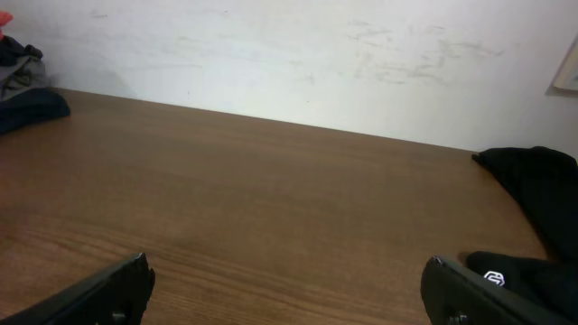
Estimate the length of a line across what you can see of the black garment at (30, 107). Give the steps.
Physical span ≈ 5.6 cm
Opposite edges: (26, 91), (35, 122)
Apparent span = √((35 - 26)² + (122 - 91)²) = 32 px
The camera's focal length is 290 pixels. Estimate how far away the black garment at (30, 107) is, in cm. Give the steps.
Distance = focal length · physical span / apparent span = 290 · 5.6 / 32 = 50.8 cm
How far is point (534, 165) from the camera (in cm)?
47.4
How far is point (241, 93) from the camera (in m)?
0.624
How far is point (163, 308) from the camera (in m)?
0.252
